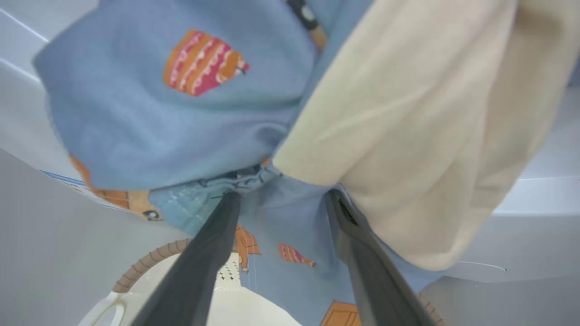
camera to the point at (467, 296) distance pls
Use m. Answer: 0.301 meters
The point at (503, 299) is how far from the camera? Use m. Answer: 0.301 meters
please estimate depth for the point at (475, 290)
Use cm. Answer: 30.4 centimeters
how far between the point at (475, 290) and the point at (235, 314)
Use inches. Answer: 13.3 inches
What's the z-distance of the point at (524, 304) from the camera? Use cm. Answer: 29.8 centimeters
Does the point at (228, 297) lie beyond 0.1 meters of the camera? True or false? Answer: True
